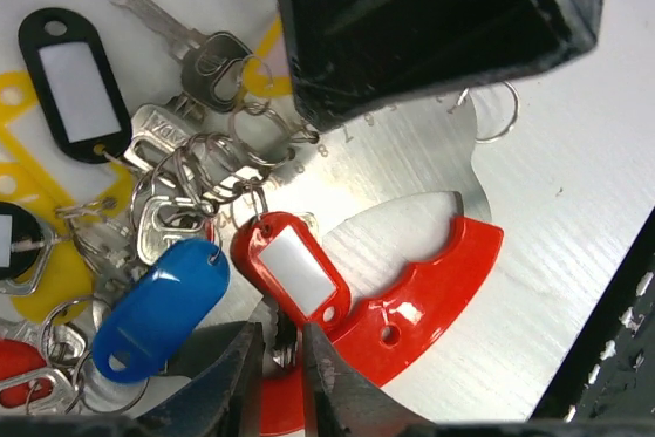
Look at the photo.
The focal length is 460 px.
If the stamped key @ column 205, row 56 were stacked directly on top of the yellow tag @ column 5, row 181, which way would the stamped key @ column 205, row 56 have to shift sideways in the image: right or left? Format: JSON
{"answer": "left"}

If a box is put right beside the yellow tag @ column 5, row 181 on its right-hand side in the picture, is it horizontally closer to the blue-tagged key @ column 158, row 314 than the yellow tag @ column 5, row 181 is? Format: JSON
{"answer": "yes"}

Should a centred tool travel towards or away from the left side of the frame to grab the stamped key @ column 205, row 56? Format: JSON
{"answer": "towards"}

